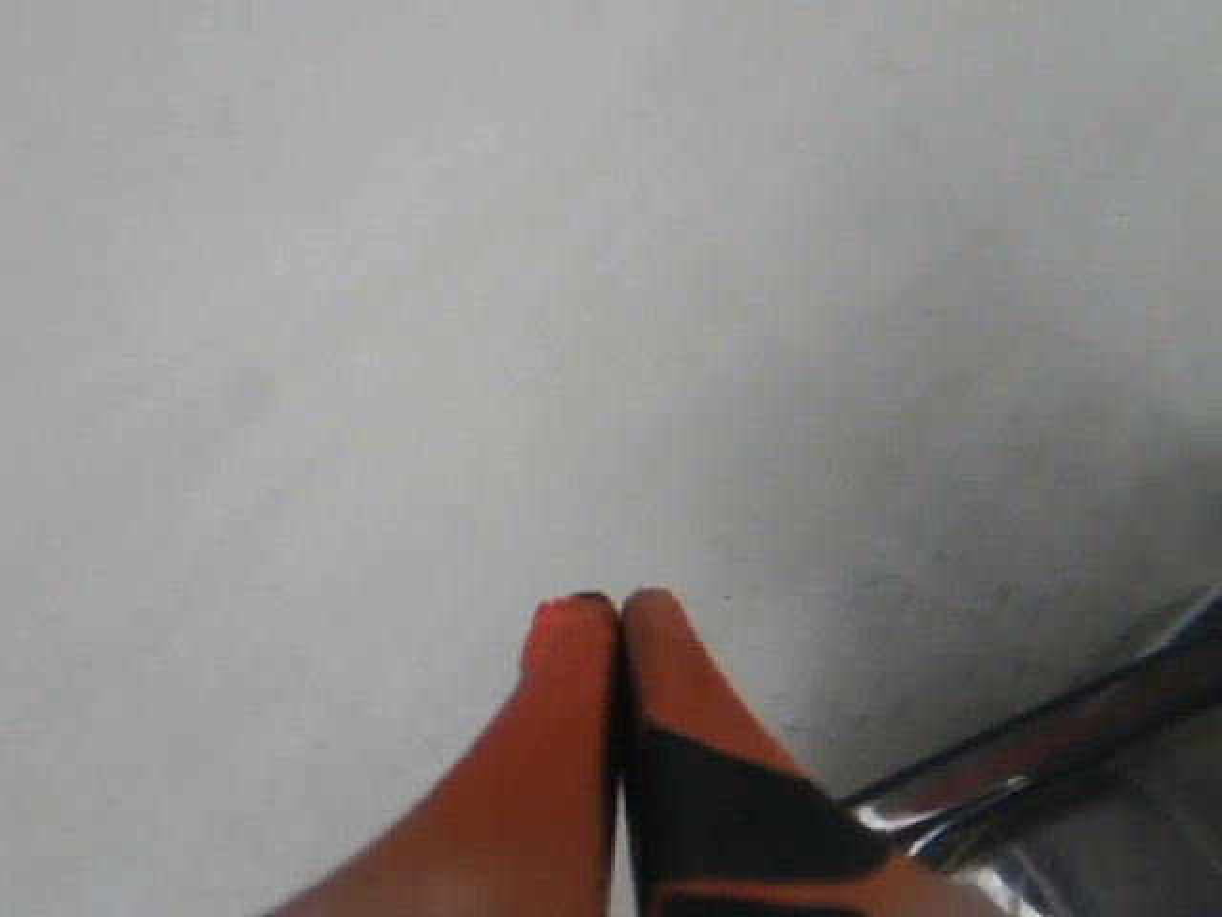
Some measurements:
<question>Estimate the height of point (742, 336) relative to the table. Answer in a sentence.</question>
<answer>Its height is 0.0 inches.</answer>
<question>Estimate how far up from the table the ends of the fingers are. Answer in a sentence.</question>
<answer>The drop is 4.0 inches.</answer>
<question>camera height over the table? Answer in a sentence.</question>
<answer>The camera is at 8.8 inches.</answer>
